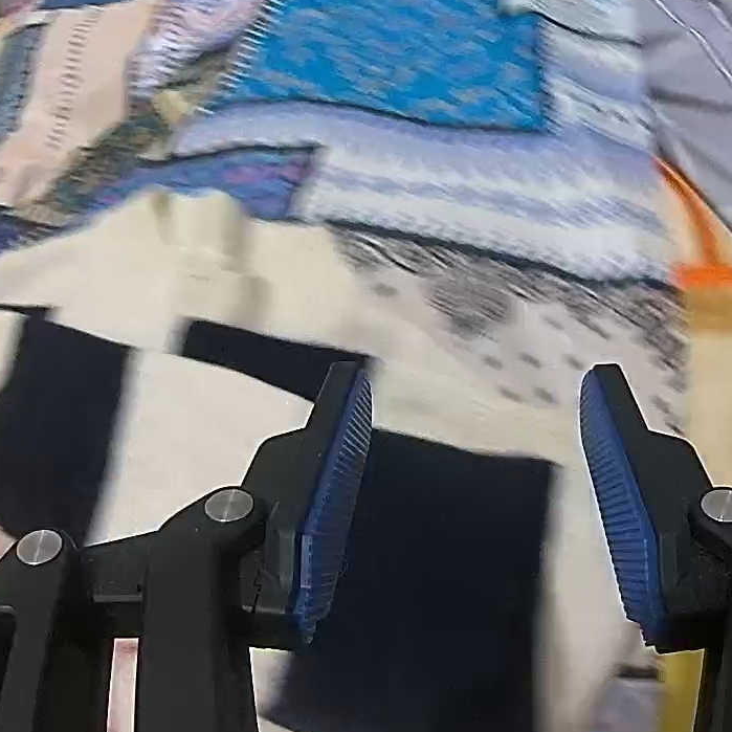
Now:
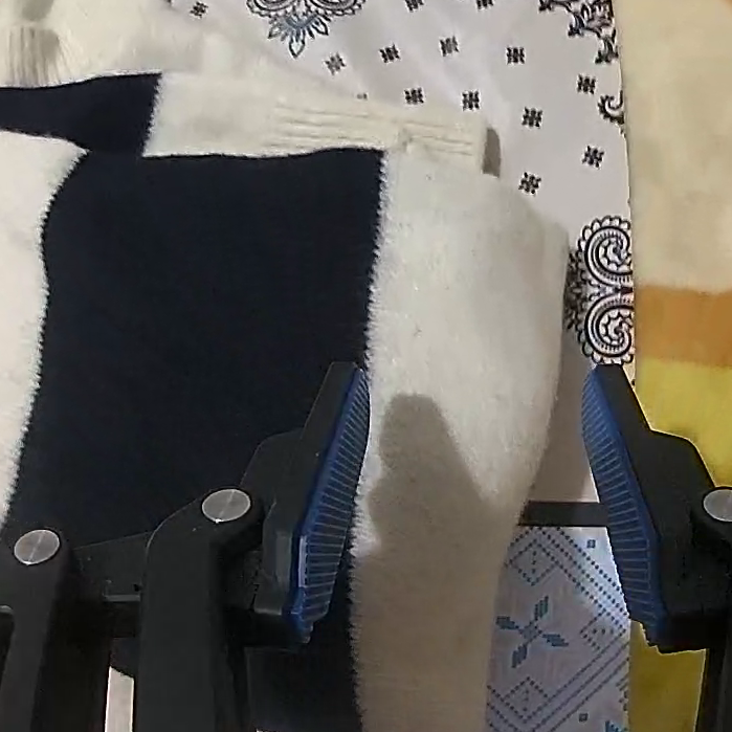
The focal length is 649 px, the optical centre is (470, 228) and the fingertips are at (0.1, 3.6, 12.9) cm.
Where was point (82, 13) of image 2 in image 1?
[290, 271]
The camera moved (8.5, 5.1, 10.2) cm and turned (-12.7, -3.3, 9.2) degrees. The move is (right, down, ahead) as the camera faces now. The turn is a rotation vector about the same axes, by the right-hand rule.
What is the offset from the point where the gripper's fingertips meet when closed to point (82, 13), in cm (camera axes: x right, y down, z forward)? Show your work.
Same point in image 1: (290, 271)
Lens distortion: too large to triangulate
Depth ≈ 21.7 cm
Right of the camera ≈ -15.6 cm
Down from the camera ≈ -8.7 cm
From the fingertips = (right, down, depth) − fingertips = (-15.6, -8.7, 21.7) − (0.1, 3.6, 12.9) = (-15.7, -12.3, 8.8) cm
Would closing now pinch that exact spot? no
